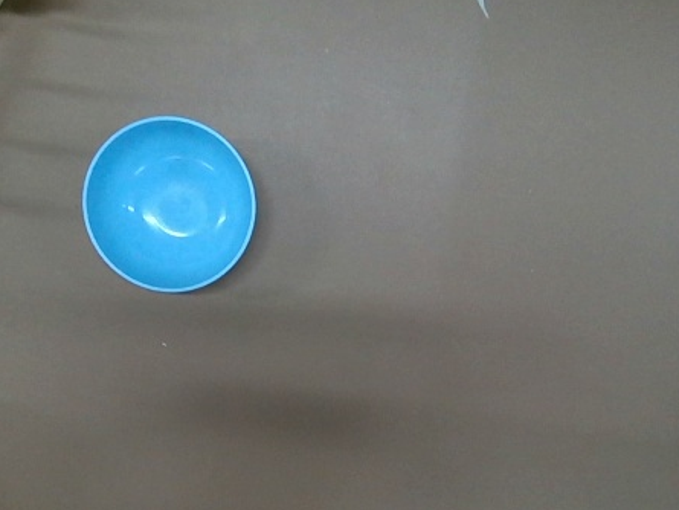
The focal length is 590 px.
[request] What depth would a depth sensor at the camera report for pixel [325, 445]?
[reply] 53.5 cm
[request] How far away does pixel [247, 208] sit from the point where this was shot?
[reply] 47.6 cm
[request] How far off is pixel [286, 135] from whoever took this picture?
[reply] 51.1 cm
[request] So how far is pixel [286, 135] from pixel [159, 394]?
[reply] 25.8 cm
